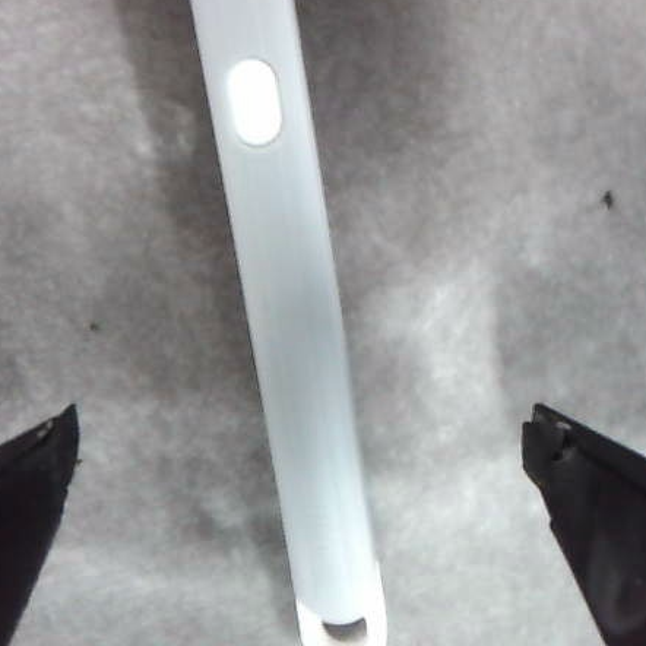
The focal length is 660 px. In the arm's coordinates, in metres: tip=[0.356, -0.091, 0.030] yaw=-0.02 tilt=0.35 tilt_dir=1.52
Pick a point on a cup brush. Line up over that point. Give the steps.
Cup brush: pixel (281, 312)
Spot straight below the gripper: (304, 426)
Error right in the picture ~ -0.004 m
Error up in the picture ~ 0.024 m
Picture right, in the arm's axes = (cos(yaw), sin(yaw)) = (cos(-0.02), sin(-0.02)) = (1.000, -0.020)
Picture up, in the arm's axes = (-sin(yaw), cos(yaw)) = (0.020, 1.000)
Move = error right * picture right + error up * picture up = -0.004 * (1.000, -0.020) + 0.024 * (0.020, 1.000) = (-0.004, 0.024) m
Target = tip + move = (0.356, -0.091) + (-0.004, 0.024) = (0.352, -0.067) m
Distance to move = sqrt((-0.004)**2 + 0.024**2) = 0.024 m
Lined up to begin with (within 0.02 m)? 0.024 >= 0.02, so no
